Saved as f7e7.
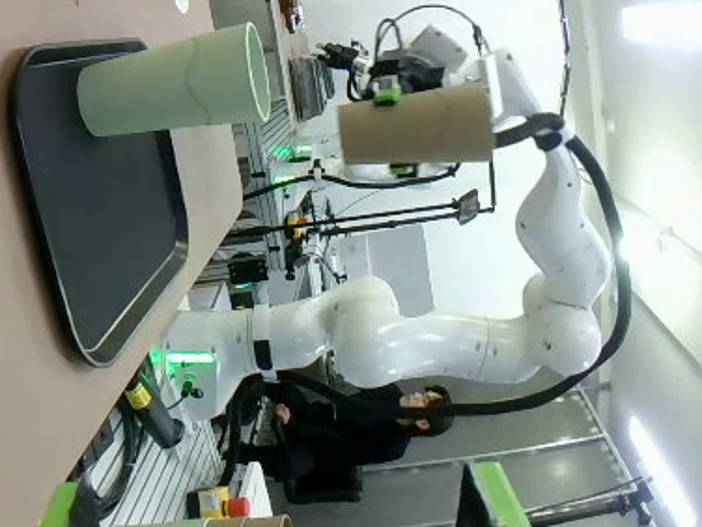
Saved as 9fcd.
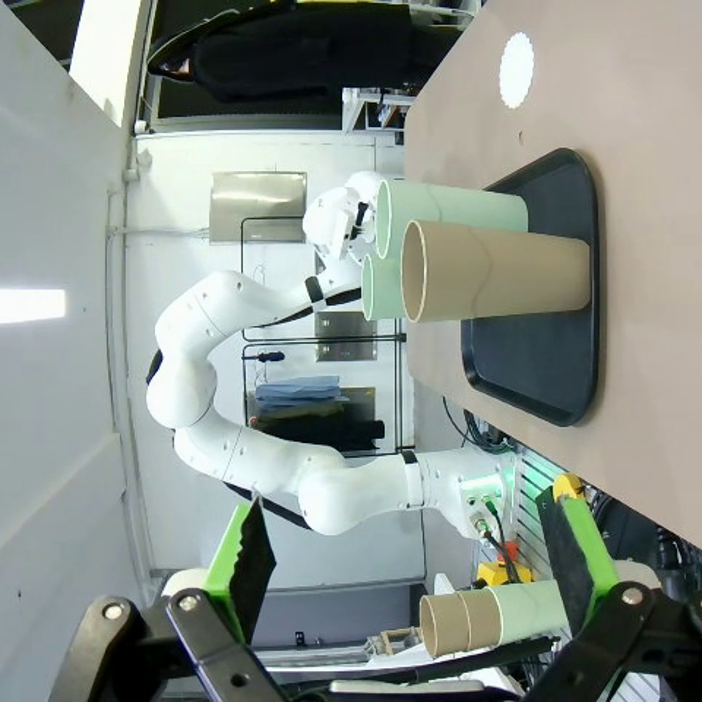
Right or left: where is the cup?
right
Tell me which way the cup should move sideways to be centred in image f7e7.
right
